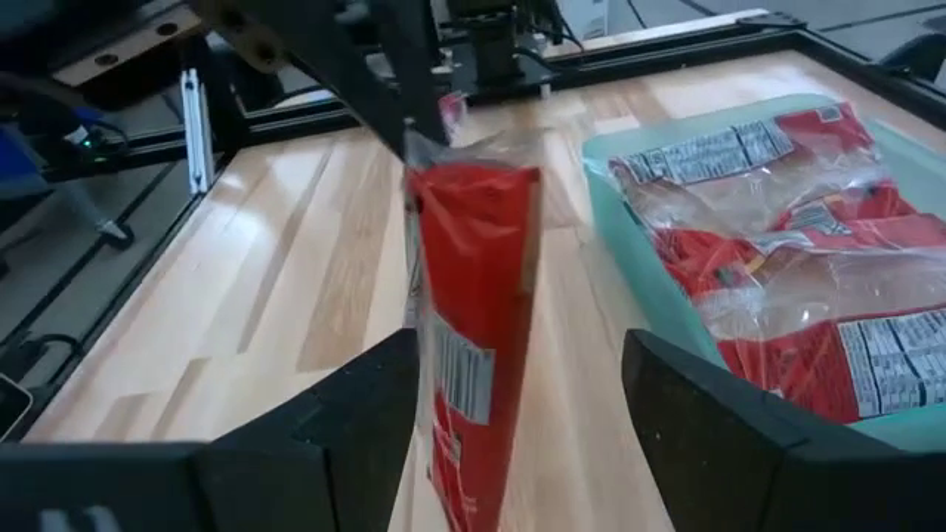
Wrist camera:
With respect to the gripper tips, the lateral displacement of the red popcorn bag seen at [475, 189] is 12 millimetres to the left.
The red popcorn bag seen at [475, 189] lies at roughly 100 millimetres from the camera.
